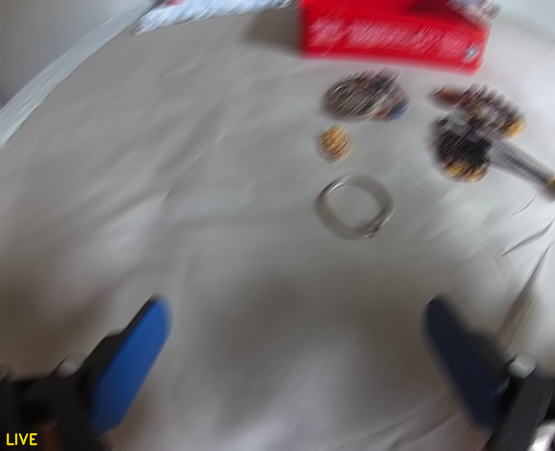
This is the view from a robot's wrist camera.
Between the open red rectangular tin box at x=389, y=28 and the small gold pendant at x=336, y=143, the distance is 204mm.
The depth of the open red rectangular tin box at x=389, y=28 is 299mm.
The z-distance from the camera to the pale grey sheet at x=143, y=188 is 226mm.
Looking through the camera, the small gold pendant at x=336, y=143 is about 230mm away.
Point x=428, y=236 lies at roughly 180mm from the camera.
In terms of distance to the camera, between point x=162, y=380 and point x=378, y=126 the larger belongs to point x=378, y=126.
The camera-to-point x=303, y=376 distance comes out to 140mm.
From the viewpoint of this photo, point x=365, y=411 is 125mm away.
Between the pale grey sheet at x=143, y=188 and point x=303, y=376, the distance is 177mm.
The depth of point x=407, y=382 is 131mm.
